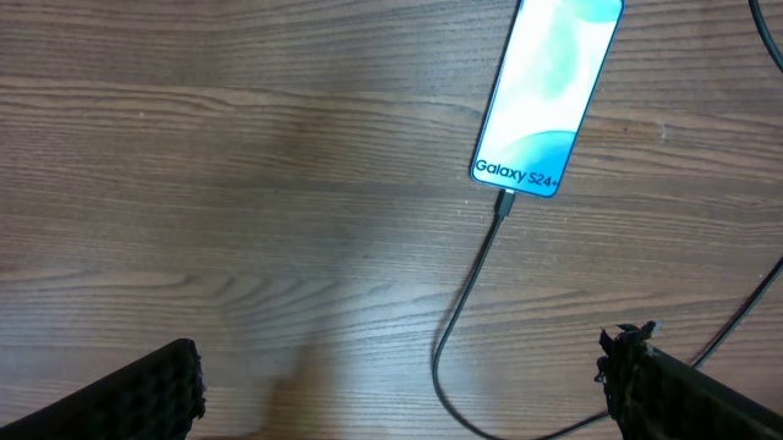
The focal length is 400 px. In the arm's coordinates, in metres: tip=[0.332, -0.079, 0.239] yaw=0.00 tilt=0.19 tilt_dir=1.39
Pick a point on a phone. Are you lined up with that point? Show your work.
Phone: pixel (564, 29)
Spot straight below the gripper: (382, 180)
Gap right in the picture ≈ 0.135 m
Gap up in the picture ≈ 0.117 m
Picture right, in the arm's axes = (cos(yaw), sin(yaw)) = (cos(0.00), sin(0.00)) = (1.000, 0.000)
Picture up, in the arm's axes = (-sin(yaw), cos(yaw)) = (0.000, 1.000)
Move = gap right · picture right + gap up · picture up = 0.135 · (1.000, 0.000) + 0.117 · (0.000, 1.000) = (0.135, 0.117) m
New position = tip + move = (0.332, -0.079) + (0.135, 0.117) = (0.467, 0.038) m
Length of the move = √(0.135² + 0.117²) = 0.179 m
Lined up (within 0.02 m)? 0.179 ≥ 0.02, so no
